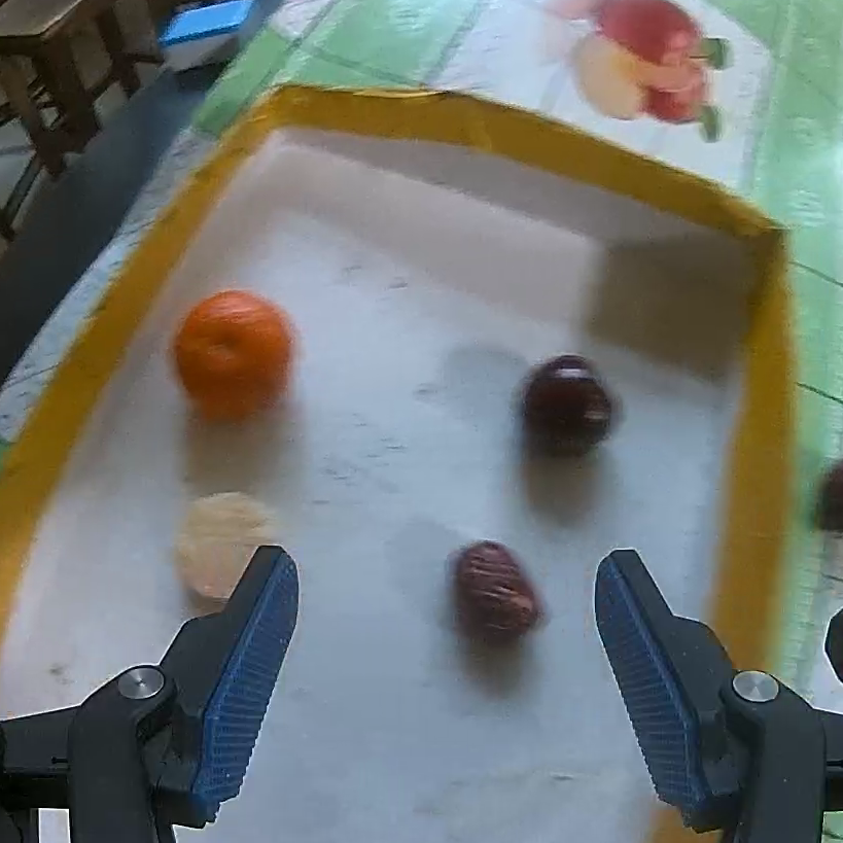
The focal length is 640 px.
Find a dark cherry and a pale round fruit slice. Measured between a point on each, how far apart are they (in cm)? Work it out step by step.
Dark cherry: pixel (568, 411), depth: about 17.4 cm
Pale round fruit slice: pixel (225, 527), depth: about 16.2 cm
Gap in the image plane: about 9.8 cm
Depth gap = 17.4 - 16.2 = 1.2 cm
Straight-line distance = sqrt(gap in the image plane^2 + depth gap^2) = sqrt(9.8^2 + 1.2^2) = 9.9 cm
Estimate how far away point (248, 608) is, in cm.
9.6
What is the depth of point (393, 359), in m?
0.198
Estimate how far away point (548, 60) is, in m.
0.242
